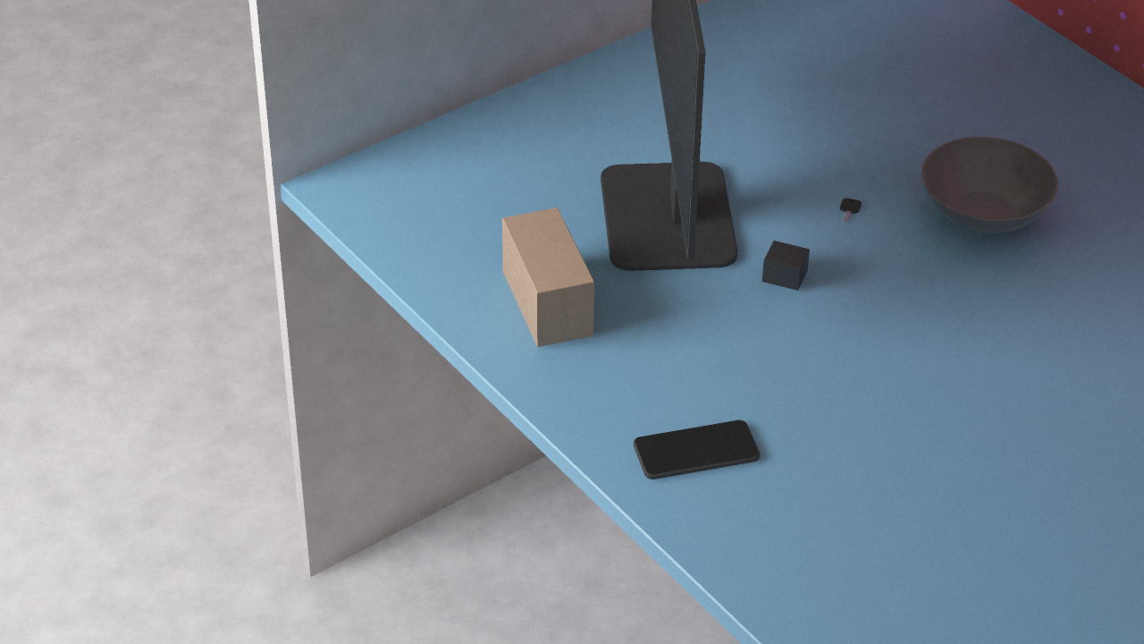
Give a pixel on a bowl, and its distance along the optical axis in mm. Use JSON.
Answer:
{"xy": [988, 183], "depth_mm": 3310}

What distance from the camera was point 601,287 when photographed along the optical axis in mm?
3152

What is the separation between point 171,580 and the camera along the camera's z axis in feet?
12.535

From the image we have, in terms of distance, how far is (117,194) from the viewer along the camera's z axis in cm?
455.2

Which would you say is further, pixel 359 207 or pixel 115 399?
pixel 115 399

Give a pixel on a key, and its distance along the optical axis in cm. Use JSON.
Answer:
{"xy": [850, 207], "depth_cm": 327.5}

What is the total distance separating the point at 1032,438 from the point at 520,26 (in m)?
0.978

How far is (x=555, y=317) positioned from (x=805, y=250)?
0.357 meters

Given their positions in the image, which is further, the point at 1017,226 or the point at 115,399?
the point at 115,399

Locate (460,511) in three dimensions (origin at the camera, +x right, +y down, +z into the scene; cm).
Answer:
(-18.2, 30.9, 393.9)

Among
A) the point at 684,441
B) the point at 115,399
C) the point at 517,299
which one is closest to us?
the point at 684,441

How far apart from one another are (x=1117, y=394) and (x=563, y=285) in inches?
27.77

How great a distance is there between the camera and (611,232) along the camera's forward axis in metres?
3.222

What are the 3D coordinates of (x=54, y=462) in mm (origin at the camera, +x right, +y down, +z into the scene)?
(-862, 235, 4015)

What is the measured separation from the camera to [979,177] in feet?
10.867

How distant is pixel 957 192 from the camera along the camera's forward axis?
329.8 centimetres

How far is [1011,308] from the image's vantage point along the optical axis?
3128 mm

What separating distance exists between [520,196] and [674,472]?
57.1 centimetres

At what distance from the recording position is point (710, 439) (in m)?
2.929
